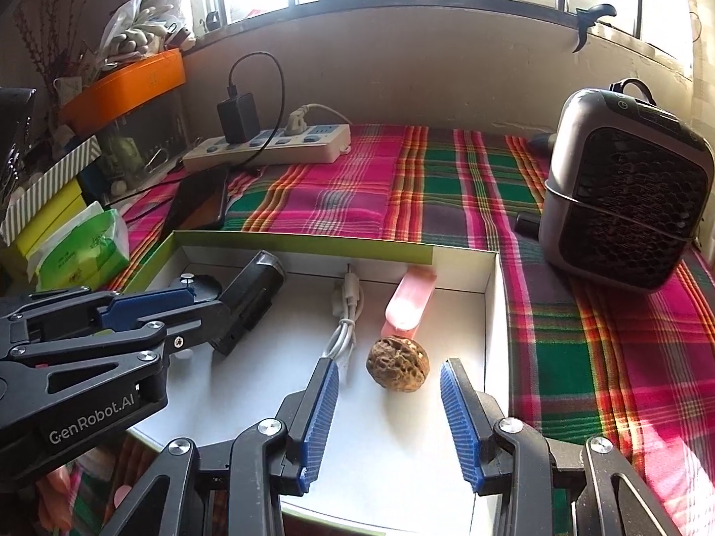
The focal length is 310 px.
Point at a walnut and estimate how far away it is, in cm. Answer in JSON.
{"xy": [398, 363], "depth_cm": 13.9}
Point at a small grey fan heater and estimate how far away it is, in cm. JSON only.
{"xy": [629, 183], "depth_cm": 13.4}
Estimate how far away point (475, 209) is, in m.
0.26
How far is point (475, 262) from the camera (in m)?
0.17
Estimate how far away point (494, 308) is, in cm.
15.7
